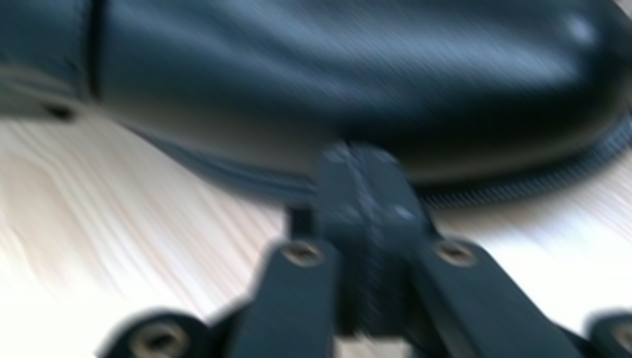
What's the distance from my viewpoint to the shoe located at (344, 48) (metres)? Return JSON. {"value_m": 0.095}
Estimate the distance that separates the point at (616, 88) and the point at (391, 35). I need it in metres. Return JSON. {"value_m": 0.048}
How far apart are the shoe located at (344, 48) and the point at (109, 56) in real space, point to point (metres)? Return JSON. {"value_m": 0.060}
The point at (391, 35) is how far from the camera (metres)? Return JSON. {"value_m": 0.093}
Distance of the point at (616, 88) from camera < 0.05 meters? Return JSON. {"value": false}
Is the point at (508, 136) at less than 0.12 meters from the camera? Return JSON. {"value": true}
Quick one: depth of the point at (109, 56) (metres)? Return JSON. {"value_m": 0.110}
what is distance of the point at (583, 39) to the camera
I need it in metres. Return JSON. {"value_m": 0.090}
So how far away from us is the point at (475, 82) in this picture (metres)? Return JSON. {"value_m": 0.091}
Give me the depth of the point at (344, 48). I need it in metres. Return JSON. {"value_m": 0.095}
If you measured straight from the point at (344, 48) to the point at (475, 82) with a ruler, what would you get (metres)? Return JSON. {"value_m": 0.028}
